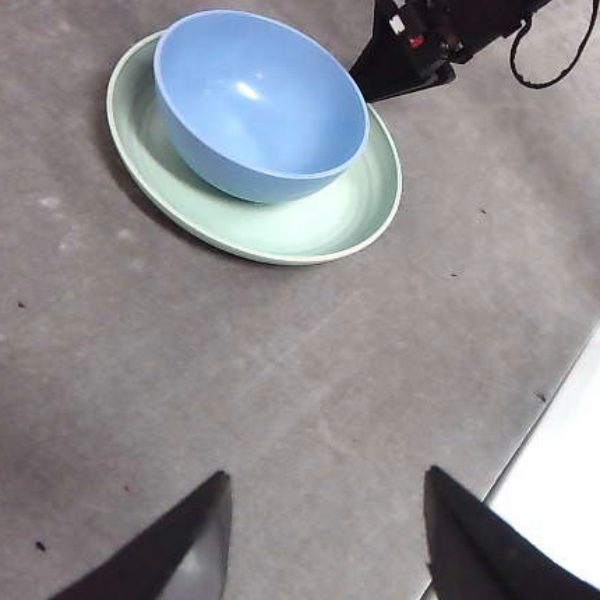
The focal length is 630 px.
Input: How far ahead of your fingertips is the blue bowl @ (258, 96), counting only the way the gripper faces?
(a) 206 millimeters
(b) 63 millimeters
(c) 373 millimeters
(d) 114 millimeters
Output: (c) 373 millimeters
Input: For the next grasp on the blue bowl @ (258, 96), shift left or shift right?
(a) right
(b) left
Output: (b) left
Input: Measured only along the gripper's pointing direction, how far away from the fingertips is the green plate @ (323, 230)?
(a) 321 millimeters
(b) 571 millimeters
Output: (a) 321 millimeters
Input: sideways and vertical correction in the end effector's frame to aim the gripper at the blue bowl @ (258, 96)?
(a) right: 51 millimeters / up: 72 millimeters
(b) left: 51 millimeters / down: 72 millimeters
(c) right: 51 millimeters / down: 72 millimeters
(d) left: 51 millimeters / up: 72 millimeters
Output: (d) left: 51 millimeters / up: 72 millimeters
